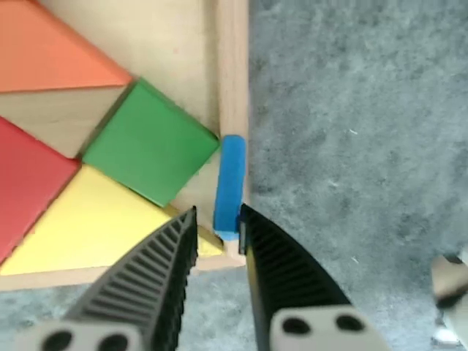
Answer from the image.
Distance, the tray seen at [232, 72] to the green square seen at [149, 142]?
A. 0.023 meters B. 0.059 meters C. 0.037 meters
C. 0.037 meters

is the green square over 0.05 meters wide
A. No B. Yes
A. No

